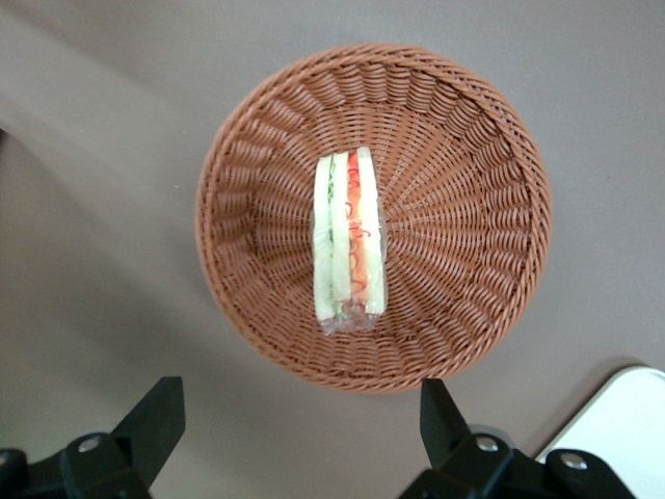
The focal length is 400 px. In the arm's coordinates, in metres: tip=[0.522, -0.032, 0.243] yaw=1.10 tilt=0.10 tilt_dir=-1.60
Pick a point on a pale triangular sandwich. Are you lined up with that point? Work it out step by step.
Pale triangular sandwich: pixel (350, 236)
Where the gripper would land: (331, 294)
Offset right in the picture ≈ 0.013 m
Offset up in the picture ≈ 0.037 m
Picture right, in the arm's axes = (cos(yaw), sin(yaw)) = (cos(1.10), sin(1.10)) = (0.454, 0.891)
Picture up, in the arm's axes = (-sin(yaw), cos(yaw)) = (-0.891, 0.454)
Move = offset right × picture right + offset up × picture up = 0.013 × (0.454, 0.891) + 0.037 × (-0.891, 0.454) = (-0.027, 0.028) m
Goal = tip + move = (0.522, -0.032) + (-0.027, 0.028) = (0.495, -0.004) m
Length of the move = √((-0.027)² + 0.028²) = 0.039 m
Lined up (within 0.02 m)? 0.039 ≥ 0.02, so no
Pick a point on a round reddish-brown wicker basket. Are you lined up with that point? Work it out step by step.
Round reddish-brown wicker basket: pixel (488, 188)
Where the gripper would land: (331, 294)
Offset right in the picture ≈ 0.131 m
Offset up in the picture ≈ 0.068 m
Picture right, in the arm's axes = (cos(yaw), sin(yaw)) = (cos(1.10), sin(1.10)) = (0.454, 0.891)
Picture up, in the arm's axes = (-sin(yaw), cos(yaw)) = (-0.891, 0.454)
Move = offset right × picture right + offset up × picture up = 0.131 × (0.454, 0.891) + 0.068 × (-0.891, 0.454) = (-0.001, 0.148) m
Goal = tip + move = (0.522, -0.032) + (-0.001, 0.148) = (0.521, 0.116) m
Length of the move = √((-0.001)² + 0.148²) = 0.148 m
Lined up (within 0.02 m)? 0.148 ≥ 0.02, so no
